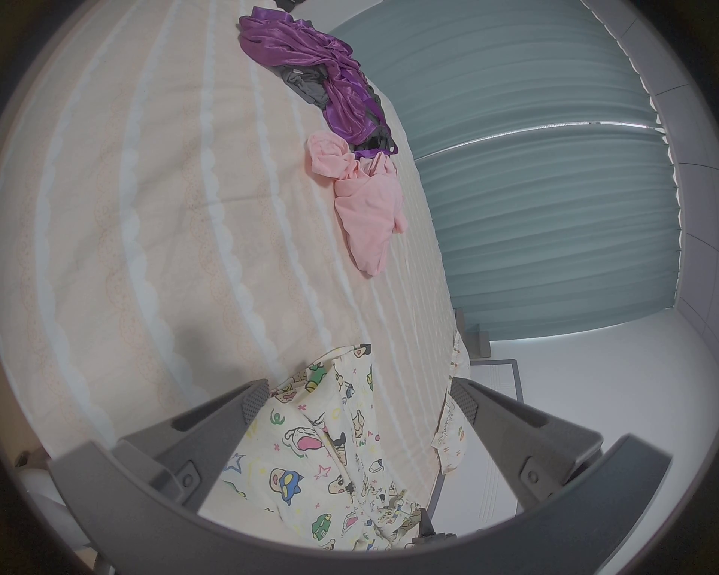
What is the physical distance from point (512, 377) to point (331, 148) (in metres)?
1.657

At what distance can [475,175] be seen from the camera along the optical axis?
1.118 meters

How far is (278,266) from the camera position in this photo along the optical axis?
8.01 inches

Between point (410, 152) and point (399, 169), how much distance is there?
1.509ft

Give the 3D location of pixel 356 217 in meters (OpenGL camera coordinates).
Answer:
(-0.002, 0.112, -0.301)

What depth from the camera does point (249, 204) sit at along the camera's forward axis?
0.591ft

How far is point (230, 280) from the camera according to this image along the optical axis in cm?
15.7

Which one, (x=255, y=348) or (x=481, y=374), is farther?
(x=481, y=374)

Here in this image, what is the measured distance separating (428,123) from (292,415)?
1.683 meters

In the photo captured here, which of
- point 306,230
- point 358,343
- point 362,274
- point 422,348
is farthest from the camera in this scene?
point 422,348

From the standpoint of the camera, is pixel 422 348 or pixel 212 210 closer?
pixel 212 210

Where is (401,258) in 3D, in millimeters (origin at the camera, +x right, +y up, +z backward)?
(119, 79, -524)

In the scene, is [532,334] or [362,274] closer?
[362,274]

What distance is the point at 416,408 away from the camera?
48.6cm

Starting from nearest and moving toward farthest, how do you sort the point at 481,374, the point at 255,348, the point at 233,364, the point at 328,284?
the point at 233,364, the point at 255,348, the point at 328,284, the point at 481,374

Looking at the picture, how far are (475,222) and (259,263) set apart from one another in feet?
4.956

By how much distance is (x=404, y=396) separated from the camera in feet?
1.402

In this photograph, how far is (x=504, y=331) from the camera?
1.482 metres

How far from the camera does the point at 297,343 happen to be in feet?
0.684

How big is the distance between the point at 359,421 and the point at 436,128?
5.423 feet

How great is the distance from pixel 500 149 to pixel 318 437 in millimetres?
1689

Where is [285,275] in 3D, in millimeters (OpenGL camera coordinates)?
(-81, 14, -209)

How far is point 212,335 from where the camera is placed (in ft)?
0.444
